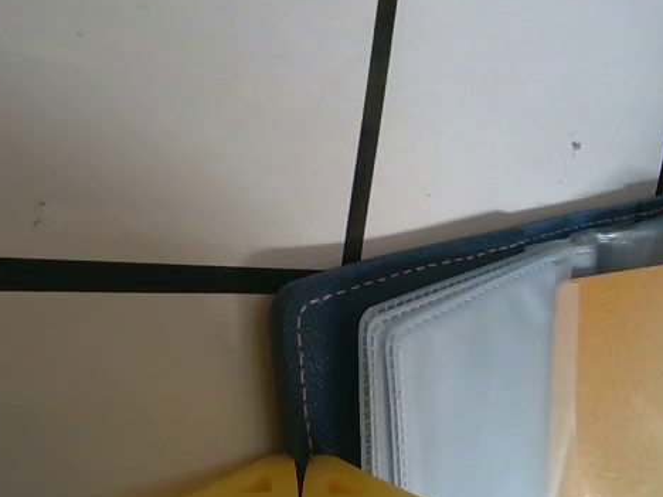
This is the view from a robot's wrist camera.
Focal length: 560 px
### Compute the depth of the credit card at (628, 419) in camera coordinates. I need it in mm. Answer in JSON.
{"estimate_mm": 128}

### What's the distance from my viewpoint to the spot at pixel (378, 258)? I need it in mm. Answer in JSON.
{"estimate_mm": 95}

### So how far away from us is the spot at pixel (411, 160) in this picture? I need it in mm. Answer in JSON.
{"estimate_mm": 98}

